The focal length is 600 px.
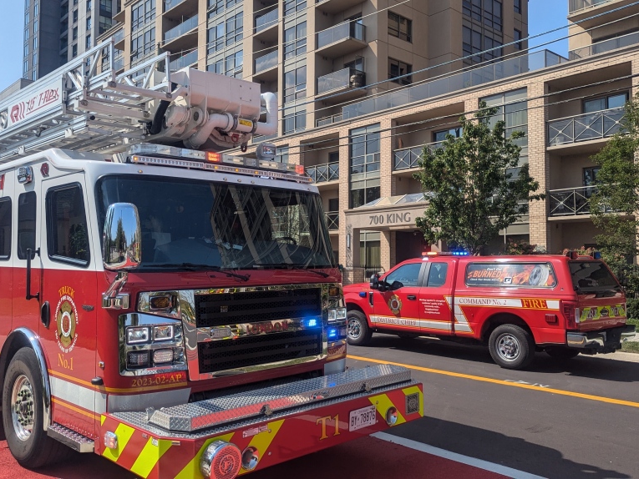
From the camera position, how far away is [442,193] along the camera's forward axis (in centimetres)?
1856

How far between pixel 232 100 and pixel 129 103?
981 mm

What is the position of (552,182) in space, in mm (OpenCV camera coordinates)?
(9801, -2407, 25381)

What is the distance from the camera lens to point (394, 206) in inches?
1071

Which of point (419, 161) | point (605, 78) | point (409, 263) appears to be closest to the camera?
point (409, 263)

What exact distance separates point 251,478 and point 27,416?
194 centimetres

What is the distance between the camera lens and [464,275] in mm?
10809

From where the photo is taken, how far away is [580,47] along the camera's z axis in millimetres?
25699

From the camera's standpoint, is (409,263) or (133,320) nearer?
(133,320)

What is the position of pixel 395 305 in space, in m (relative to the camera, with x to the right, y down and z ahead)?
(1.49, 1.29, 11.79)

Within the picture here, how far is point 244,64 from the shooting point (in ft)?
128

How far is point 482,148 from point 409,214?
8545 mm

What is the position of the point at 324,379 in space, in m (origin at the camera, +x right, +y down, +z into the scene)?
(0.04, 1.09, 4.68)

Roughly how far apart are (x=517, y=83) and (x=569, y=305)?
734 inches

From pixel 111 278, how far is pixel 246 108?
256 cm

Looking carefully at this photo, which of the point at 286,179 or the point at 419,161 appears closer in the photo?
the point at 286,179

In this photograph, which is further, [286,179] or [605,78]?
[605,78]

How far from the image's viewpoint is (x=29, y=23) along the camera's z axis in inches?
2854

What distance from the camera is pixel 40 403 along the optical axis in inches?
185

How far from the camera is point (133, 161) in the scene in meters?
4.45

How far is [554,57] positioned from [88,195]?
80.0 feet

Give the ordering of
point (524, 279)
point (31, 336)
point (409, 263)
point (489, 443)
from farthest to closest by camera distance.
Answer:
1. point (409, 263)
2. point (524, 279)
3. point (489, 443)
4. point (31, 336)

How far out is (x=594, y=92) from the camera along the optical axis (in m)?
24.6
